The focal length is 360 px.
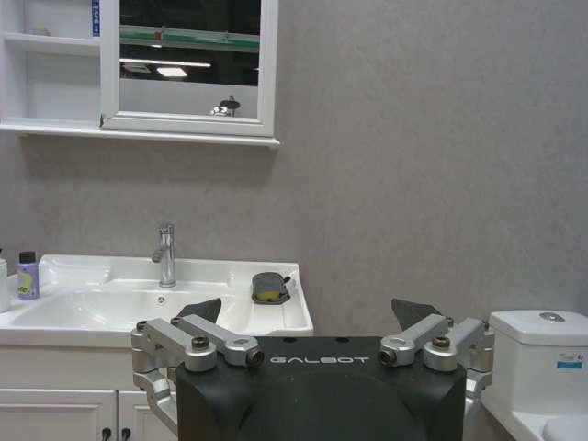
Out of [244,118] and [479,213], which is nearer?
[244,118]

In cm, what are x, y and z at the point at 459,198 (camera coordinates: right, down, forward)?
(57.8, -8.2, 120.5)

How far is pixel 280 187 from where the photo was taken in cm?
116.3

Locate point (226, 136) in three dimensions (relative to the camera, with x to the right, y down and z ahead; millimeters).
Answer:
(-179, -248, 1025)

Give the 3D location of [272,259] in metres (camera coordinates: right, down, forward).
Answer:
(-0.055, 0.121, 1.191)

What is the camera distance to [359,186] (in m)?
1.18

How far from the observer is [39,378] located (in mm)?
715

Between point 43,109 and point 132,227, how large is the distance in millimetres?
441

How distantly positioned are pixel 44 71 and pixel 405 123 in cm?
112.8

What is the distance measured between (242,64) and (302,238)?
56.3 centimetres

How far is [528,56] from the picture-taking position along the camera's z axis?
1158 mm

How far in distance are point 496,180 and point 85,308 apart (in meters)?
1.35

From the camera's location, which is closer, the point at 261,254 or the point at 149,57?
the point at 149,57

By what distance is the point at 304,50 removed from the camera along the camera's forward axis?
3.654 ft

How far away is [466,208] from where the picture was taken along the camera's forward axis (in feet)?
3.97

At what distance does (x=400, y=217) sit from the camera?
1.20 meters

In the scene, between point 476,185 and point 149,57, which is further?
point 476,185

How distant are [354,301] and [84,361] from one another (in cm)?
81.7

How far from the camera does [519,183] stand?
120.8 cm

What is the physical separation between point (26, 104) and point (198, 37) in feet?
1.84

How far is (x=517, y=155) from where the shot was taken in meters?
1.20
